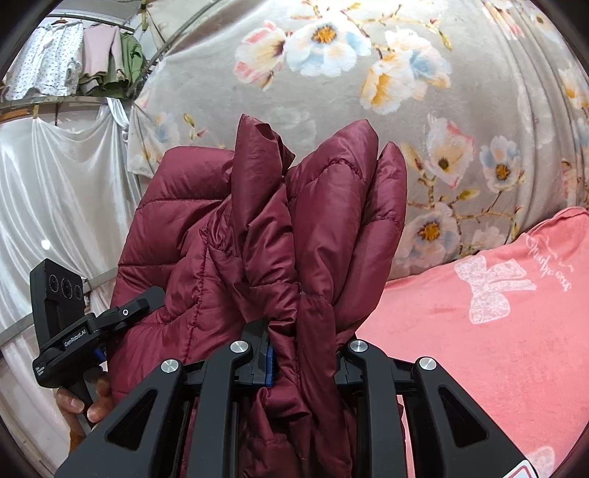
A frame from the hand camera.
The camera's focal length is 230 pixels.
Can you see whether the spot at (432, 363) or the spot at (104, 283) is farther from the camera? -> spot at (104, 283)
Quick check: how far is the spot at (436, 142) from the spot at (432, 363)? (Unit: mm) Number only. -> 567
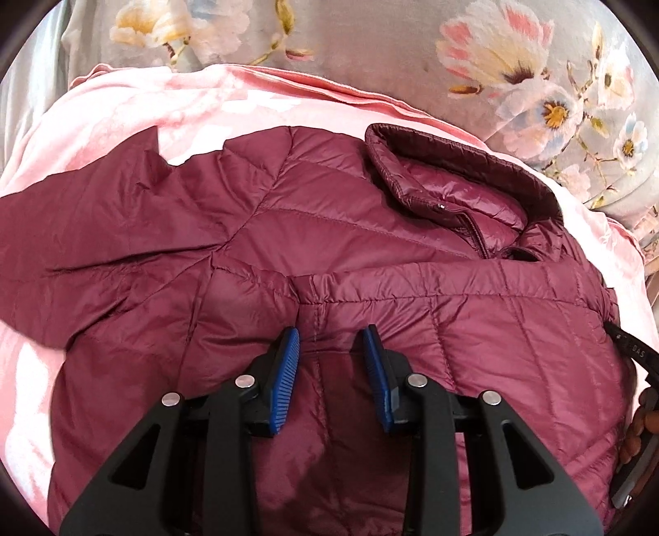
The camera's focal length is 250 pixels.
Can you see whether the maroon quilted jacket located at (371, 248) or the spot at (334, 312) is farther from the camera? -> maroon quilted jacket located at (371, 248)
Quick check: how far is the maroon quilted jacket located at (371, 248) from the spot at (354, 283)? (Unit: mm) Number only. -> 30
